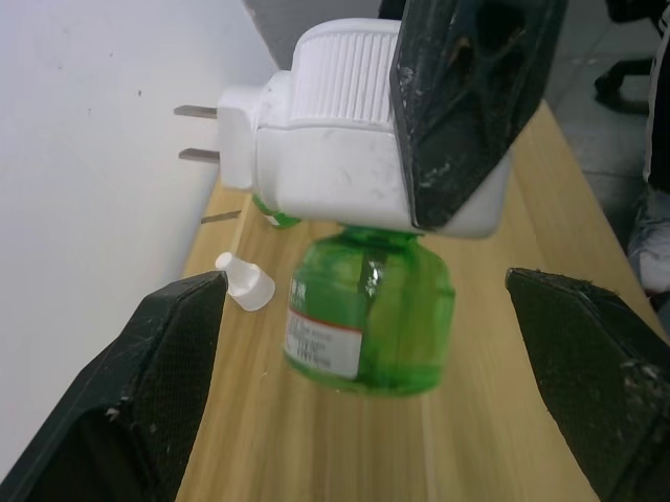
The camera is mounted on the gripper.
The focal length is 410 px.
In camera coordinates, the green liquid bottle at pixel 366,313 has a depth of 0.093 m.
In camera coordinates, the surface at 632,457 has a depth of 0.060 m.
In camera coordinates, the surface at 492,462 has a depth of 0.159 m.
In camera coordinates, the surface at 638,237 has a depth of 0.809 m.
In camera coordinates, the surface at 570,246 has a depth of 0.203 m.
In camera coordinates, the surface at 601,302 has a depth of 0.073 m.
